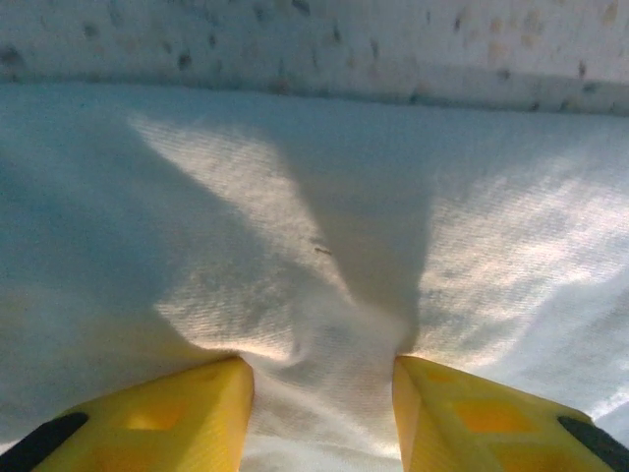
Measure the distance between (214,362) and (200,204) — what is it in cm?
3.8

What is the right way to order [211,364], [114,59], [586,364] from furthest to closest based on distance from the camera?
[586,364]
[211,364]
[114,59]

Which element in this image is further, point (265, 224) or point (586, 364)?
point (586, 364)

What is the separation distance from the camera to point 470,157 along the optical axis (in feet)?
0.23

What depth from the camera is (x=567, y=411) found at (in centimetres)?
6.4

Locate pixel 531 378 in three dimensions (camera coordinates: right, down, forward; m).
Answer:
(0.063, 0.042, 0.110)

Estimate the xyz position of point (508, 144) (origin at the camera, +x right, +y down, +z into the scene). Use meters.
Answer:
(0.036, -0.017, 0.071)

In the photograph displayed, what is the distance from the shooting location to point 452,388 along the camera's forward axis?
0.236 feet

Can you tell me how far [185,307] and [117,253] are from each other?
0.02 metres

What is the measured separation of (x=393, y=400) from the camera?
91 mm

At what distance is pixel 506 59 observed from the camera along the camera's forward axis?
2.66 inches

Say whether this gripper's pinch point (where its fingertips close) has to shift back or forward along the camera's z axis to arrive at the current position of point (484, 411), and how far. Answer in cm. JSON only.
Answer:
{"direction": "back", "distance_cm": 2.3}

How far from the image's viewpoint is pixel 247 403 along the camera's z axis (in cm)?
9.0

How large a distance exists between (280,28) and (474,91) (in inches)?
1.43

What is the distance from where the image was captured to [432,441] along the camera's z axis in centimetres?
6.3

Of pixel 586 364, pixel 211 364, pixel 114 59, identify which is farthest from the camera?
pixel 586 364

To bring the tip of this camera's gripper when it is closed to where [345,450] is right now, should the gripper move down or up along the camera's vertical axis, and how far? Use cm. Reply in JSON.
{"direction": "down", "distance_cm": 2.9}

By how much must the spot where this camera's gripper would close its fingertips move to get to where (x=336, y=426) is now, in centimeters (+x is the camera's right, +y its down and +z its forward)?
(0.5, 1.6, 0.8)

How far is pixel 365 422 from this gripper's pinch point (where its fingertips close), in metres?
0.02

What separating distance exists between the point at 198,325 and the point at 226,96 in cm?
4.3

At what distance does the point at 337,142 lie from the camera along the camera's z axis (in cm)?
6.4

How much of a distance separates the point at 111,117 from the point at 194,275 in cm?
3.0

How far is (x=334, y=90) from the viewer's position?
6.6 centimetres

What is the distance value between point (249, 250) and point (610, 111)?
77mm

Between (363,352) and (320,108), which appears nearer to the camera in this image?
(320,108)

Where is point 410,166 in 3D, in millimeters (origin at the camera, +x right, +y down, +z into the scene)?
(17, -12, 67)

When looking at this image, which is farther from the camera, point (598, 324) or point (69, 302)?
point (598, 324)
